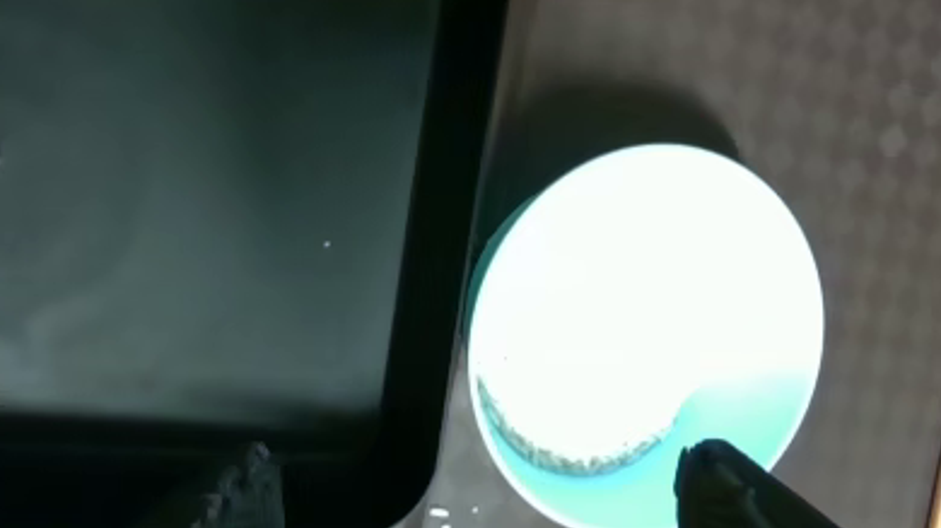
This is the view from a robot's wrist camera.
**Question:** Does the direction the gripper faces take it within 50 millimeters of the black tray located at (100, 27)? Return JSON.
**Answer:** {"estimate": false}

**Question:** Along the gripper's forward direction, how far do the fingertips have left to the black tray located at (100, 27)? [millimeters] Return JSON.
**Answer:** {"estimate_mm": 155}

